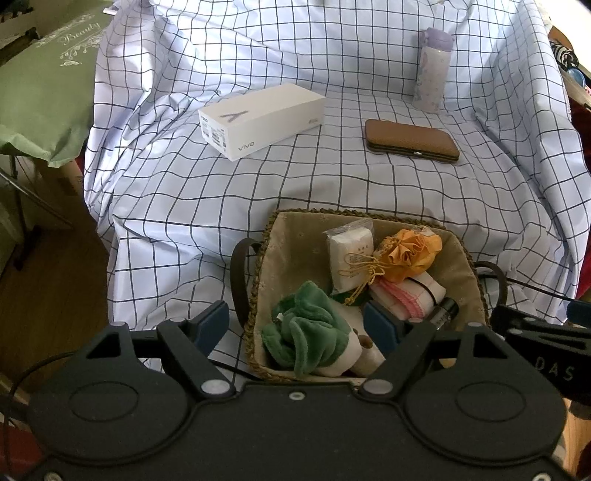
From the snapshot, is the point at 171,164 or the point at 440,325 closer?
the point at 440,325

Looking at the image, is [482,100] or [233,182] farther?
[482,100]

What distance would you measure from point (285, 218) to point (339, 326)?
135 millimetres

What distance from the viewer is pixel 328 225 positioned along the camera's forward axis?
12.05 inches

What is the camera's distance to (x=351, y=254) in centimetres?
27.4

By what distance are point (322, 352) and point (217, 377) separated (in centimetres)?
14.2

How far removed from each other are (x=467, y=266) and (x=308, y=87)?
48.9 centimetres

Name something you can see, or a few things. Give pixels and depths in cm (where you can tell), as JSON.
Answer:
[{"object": "checked cloth", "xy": [296, 185], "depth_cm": 31.8}, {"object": "orange pouch", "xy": [410, 252], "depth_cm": 25.1}, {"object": "woven basket", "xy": [477, 266]}, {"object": "green plush", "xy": [307, 333], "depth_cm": 19.7}]

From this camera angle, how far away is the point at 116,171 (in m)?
0.364

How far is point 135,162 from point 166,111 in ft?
0.415

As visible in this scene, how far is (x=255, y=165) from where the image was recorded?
34.9 cm

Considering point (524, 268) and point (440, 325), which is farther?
point (524, 268)

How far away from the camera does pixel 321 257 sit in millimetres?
322

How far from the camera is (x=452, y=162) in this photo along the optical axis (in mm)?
365

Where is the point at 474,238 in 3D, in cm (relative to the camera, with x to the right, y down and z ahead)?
(22.4, -0.4, 30.0)

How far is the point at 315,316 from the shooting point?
0.211 m

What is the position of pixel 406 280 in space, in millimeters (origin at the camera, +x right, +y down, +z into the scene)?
(120, 43, 288)

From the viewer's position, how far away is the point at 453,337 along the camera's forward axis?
80 mm
